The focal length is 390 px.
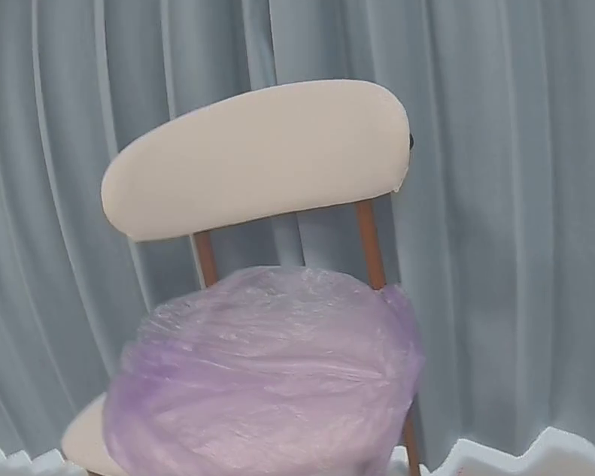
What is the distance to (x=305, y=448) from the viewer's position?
0.911 ft

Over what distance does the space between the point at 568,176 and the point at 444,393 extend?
1.683ft

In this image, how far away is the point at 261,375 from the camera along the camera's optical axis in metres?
0.375

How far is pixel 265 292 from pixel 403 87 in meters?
0.429

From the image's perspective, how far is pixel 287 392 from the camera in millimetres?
342

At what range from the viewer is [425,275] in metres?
0.692

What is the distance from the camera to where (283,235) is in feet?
2.450

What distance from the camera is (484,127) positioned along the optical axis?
64.7 centimetres

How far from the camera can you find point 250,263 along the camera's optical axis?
0.800 meters

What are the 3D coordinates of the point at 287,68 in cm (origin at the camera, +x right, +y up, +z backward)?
(-2.7, 29.7, -70.4)

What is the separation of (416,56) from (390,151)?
0.952 feet

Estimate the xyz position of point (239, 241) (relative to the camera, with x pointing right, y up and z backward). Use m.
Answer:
(-0.112, -0.006, -0.792)

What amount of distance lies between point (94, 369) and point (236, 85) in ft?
2.542

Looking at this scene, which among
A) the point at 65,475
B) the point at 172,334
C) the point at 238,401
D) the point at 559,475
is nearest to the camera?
the point at 238,401

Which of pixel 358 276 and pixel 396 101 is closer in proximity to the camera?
pixel 396 101

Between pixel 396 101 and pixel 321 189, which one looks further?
pixel 321 189

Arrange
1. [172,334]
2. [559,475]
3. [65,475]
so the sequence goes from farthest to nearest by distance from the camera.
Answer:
1. [65,475]
2. [559,475]
3. [172,334]

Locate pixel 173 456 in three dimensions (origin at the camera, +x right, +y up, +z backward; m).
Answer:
(-0.110, -0.168, -0.289)

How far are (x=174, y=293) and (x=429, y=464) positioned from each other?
0.663 metres

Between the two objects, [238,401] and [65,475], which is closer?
[238,401]

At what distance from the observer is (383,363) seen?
1.189 feet

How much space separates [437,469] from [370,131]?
27.47 inches

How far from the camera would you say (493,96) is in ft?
2.036
